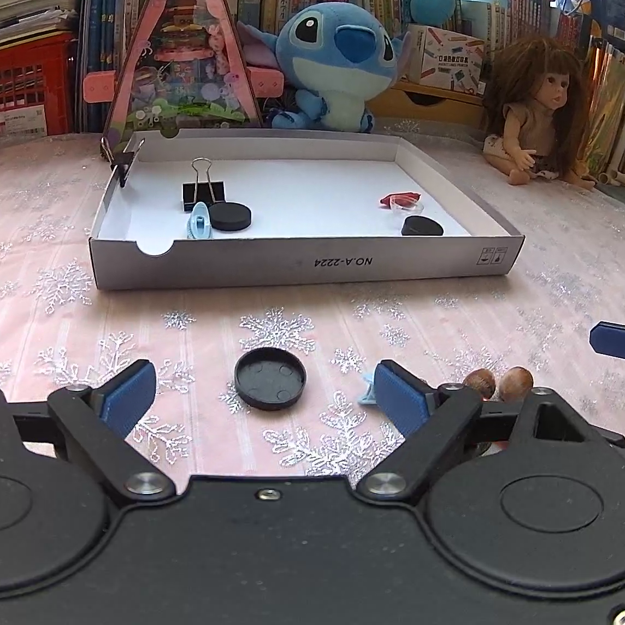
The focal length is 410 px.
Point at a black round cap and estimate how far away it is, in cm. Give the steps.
Location: (269, 378)
Endpoints: (234, 373), (305, 385)
Apparent size = √((305 - 234)² + (385 - 373)²) = 72 px
True size ≈ 3.4 cm
Distance = focal length × true size / apparent size = 410 × 3.4 / 72 = 19.4 cm
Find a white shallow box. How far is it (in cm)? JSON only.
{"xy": [303, 263], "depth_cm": 24.1}
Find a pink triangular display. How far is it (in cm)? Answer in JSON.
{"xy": [183, 48], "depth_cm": 37.9}
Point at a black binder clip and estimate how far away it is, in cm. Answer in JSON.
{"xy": [204, 190], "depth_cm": 31.9}
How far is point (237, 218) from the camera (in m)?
0.297
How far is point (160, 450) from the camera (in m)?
0.153
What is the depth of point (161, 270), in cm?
22.6
